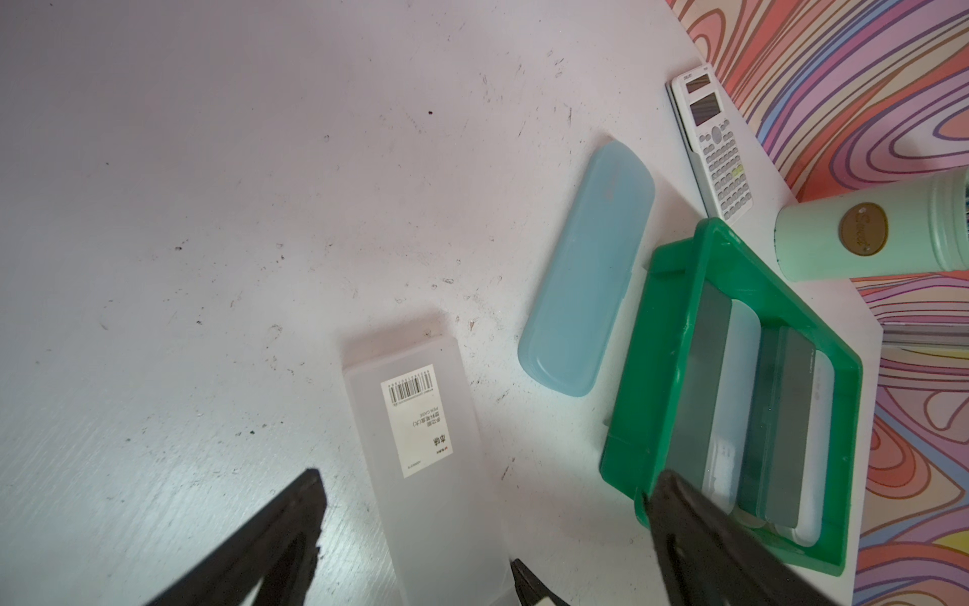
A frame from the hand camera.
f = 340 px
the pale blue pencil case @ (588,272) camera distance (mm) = 286
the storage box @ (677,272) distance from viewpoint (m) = 0.308
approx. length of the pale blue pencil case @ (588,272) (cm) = 21.9
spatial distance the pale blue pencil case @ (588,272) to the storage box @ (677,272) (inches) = 3.6
